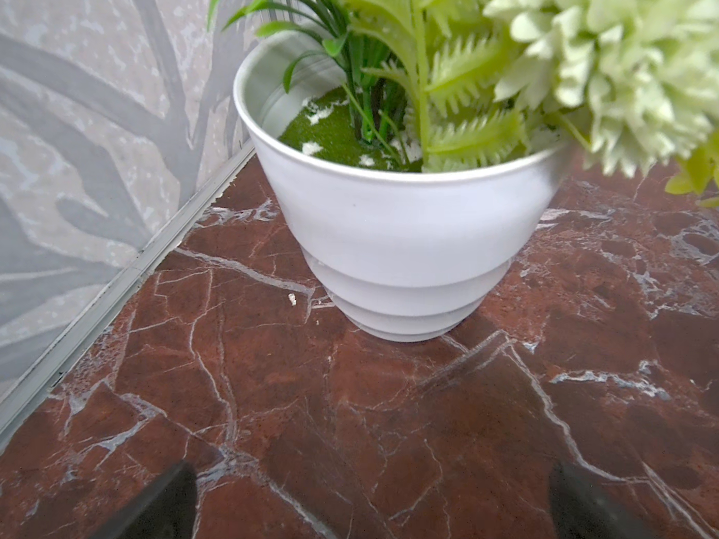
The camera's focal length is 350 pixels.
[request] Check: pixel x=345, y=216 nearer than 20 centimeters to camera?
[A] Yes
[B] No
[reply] [A]
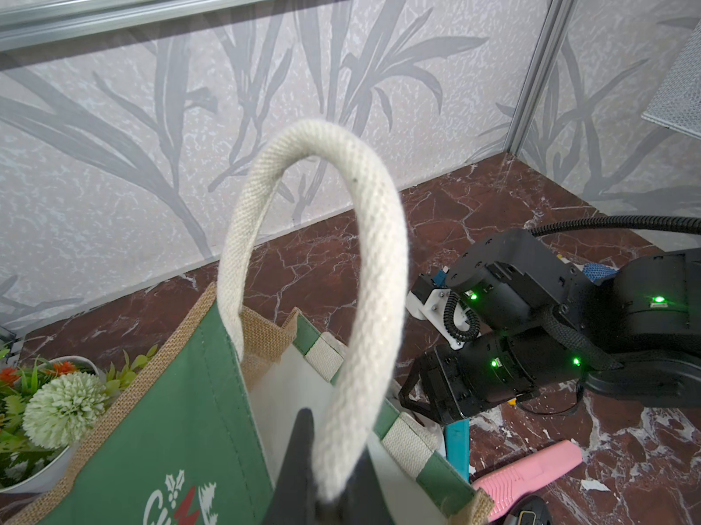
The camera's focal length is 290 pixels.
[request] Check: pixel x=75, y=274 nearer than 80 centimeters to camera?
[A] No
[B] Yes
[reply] [B]
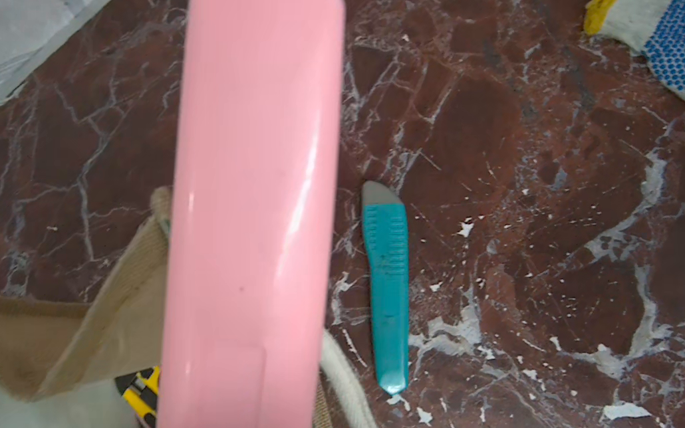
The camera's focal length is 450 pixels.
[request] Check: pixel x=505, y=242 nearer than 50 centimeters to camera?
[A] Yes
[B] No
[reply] [A]
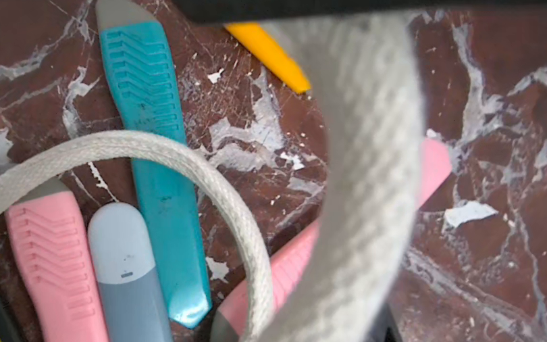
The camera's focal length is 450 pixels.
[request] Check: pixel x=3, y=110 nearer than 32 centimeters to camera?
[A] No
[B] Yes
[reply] [B]
